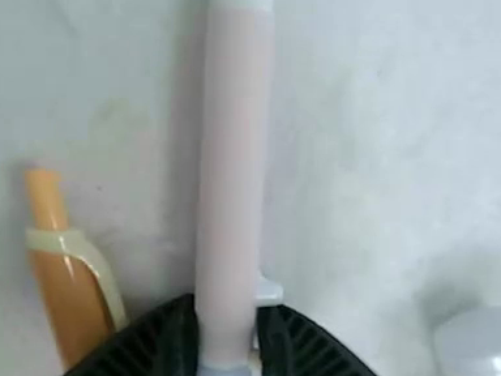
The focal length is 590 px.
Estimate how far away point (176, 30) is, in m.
0.106
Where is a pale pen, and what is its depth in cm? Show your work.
Pixel: (234, 145)
Endpoints: (197, 228), (260, 231)
Apparent span = √((260 − 197)² + (231 − 228)²) = 63 px
Actual span ≈ 1.2 cm
Depth = focal length × actual span ÷ apparent span = 590 × 1.2 ÷ 63 = 11.2 cm
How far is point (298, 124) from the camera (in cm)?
11.1
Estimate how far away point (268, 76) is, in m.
0.107
